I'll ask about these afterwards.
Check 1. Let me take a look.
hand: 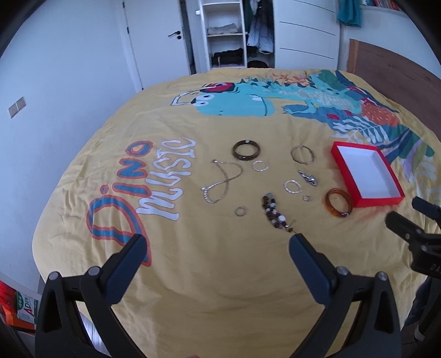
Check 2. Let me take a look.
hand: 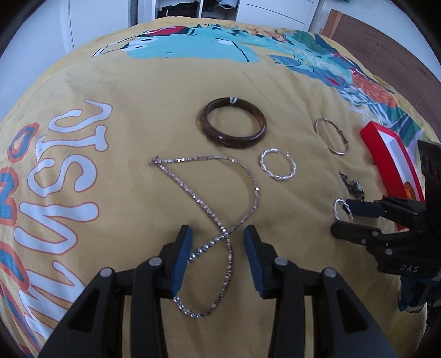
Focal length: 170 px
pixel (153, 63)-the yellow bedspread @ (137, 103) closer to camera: The yellow bedspread @ (137, 103)
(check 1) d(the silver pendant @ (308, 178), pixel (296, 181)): 43 mm
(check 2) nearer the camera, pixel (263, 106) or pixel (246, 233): Pixel (246, 233)
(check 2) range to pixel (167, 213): 116 mm
